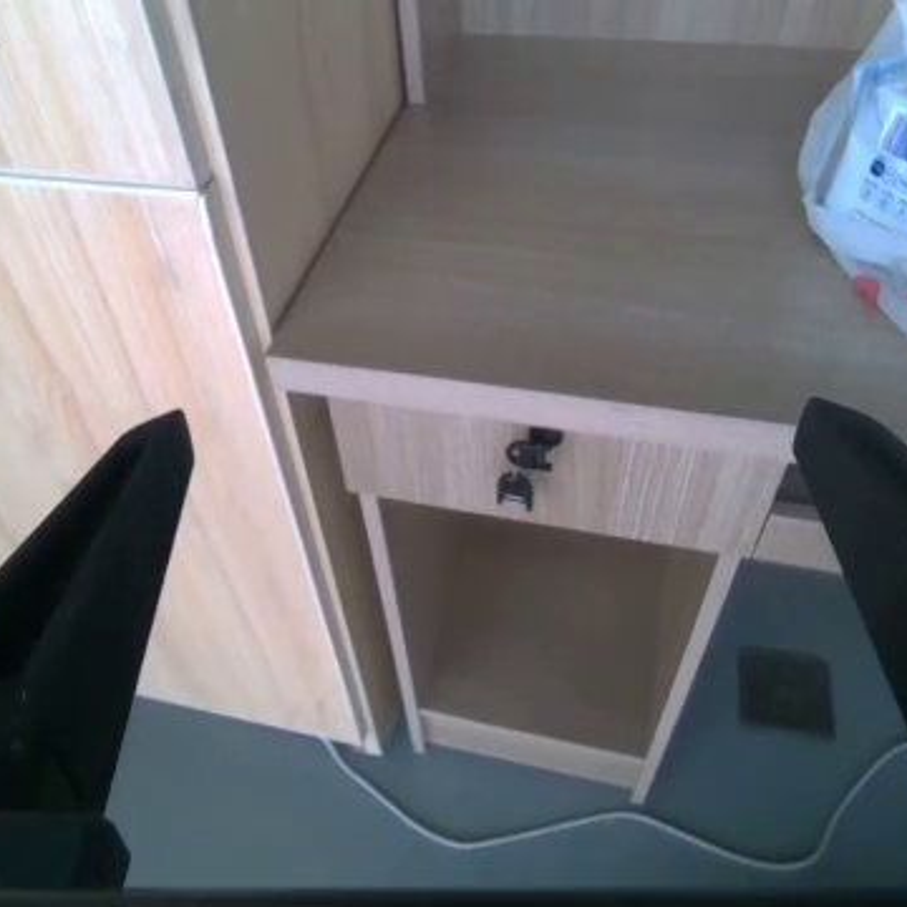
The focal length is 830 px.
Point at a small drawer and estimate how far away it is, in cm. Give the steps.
Pixel: (628, 490)
Edge pixels: (342, 448), (766, 509)
Apparent span = √((766 − 342)² + (509 − 448)²) = 428 px
True span ≈ 28.2 cm
Distance from the camera = focal length × true span / apparent span = 830 × 28.2 / 428 = 54.7 cm
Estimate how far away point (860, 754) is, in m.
1.013
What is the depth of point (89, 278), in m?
0.497
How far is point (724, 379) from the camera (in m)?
0.479
